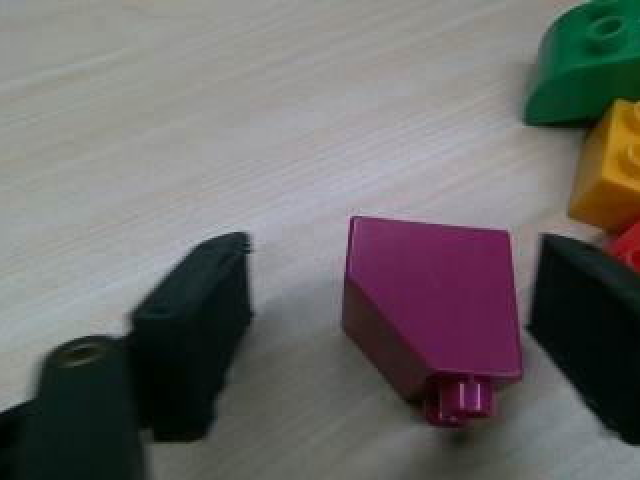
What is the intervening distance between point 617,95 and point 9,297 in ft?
0.56

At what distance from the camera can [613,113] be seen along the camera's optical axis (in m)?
0.12

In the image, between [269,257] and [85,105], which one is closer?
[269,257]

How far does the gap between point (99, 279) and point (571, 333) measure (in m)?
0.11

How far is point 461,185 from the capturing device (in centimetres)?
12.8

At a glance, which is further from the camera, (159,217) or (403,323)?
(159,217)

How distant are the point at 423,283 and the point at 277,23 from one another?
13.1 centimetres

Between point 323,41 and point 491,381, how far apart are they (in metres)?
0.14

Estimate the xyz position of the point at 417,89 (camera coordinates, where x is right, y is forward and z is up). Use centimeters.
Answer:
(3.4, 14.7, 5.2)

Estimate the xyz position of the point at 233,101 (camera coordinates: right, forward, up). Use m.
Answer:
(-0.028, 0.146, 0.046)

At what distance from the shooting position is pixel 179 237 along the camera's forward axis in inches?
4.81

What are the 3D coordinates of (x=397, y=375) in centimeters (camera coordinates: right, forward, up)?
(1.6, 8.6, -2.7)

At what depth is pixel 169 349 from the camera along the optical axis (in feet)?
0.21

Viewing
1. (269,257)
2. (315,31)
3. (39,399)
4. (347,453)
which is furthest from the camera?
(315,31)

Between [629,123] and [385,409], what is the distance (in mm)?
99

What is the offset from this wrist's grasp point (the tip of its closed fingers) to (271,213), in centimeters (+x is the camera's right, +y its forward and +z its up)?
(-3.2, 1.2, 1.5)

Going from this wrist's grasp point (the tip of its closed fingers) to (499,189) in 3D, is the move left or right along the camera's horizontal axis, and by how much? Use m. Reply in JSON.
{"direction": "right", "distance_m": 0.035}

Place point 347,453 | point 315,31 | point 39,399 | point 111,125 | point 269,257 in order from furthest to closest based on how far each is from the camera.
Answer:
point 315,31, point 111,125, point 269,257, point 347,453, point 39,399

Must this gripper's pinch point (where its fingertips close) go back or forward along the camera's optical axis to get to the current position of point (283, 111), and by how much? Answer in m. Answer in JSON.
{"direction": "forward", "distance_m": 0.031}

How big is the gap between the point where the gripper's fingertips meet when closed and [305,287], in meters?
0.02

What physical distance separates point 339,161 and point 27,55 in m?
0.12

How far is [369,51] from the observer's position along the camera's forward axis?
6.17 inches

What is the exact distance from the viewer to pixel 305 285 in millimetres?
114

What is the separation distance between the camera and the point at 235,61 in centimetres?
15.5

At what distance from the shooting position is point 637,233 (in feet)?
0.31

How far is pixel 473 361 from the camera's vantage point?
0.229 feet

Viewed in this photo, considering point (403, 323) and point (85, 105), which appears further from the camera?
point (85, 105)
